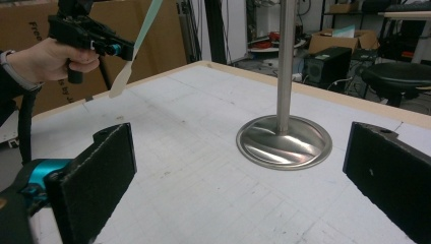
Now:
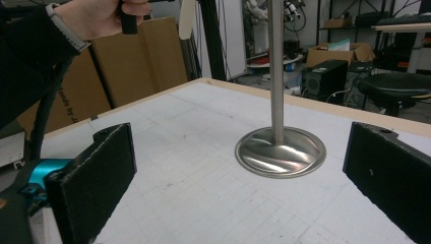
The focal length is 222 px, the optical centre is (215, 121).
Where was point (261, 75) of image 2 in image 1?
[262, 60]
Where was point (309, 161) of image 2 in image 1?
[314, 153]
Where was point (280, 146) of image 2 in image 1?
[284, 137]
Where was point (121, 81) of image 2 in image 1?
[118, 61]
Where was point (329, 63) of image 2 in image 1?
[333, 50]
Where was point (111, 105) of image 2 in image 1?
[107, 85]
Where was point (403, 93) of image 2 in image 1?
[407, 83]
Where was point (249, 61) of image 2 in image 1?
[250, 45]
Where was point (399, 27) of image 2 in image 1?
[409, 15]
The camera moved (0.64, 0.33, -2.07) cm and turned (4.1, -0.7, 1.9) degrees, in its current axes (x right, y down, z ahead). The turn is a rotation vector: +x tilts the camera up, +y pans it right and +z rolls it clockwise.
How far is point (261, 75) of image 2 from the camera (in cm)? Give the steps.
In image 1: (262, 60)
Lens distortion: small
Corrected for the turn = (262, 60) rotated by (-4.1, 0.7, -1.9) degrees = (262, 75)
Disparity in x = 262 − 261 = 1 px, too small to triangulate
Estimated depth ≈ 295.6 cm
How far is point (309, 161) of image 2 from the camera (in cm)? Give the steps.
In image 1: (314, 153)
Lens distortion: small
Corrected for the turn = (314, 153) rotated by (-4.1, 0.7, -1.9) degrees = (320, 166)
Disparity in x = 320 − 309 = 11 px
Pixels from centre = 320 − 215 = 105 px
Depth = (focal length × move right − pixels from centre × move ahead) ÷ disparity = (222 × 0.64 − 105 × (-2.07)) ÷ 11 = (142.08 − (-217.35)) ÷ 11 = 359.43 ÷ 11 = 32.7 cm
